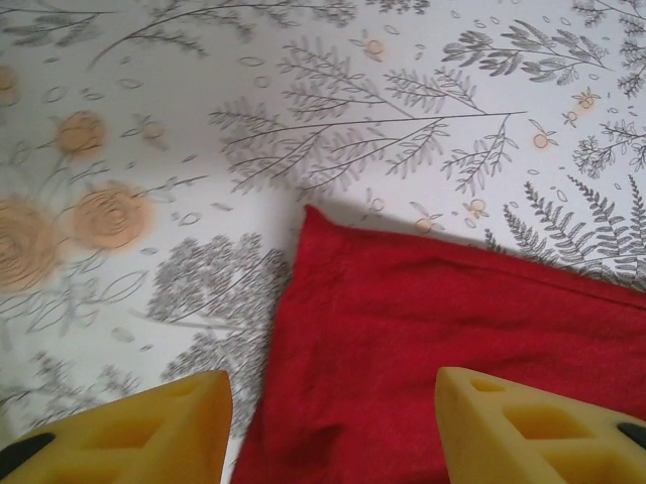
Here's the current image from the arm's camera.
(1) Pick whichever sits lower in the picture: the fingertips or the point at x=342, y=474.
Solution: In the picture, the point at x=342, y=474 appears lower than the fingertips.
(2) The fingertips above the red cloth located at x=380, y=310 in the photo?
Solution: No.
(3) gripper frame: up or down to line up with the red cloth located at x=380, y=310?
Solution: The gripper should go down.
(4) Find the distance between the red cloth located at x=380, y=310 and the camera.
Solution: 185 mm from the camera.
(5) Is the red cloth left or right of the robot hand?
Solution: Right for the red cloth.
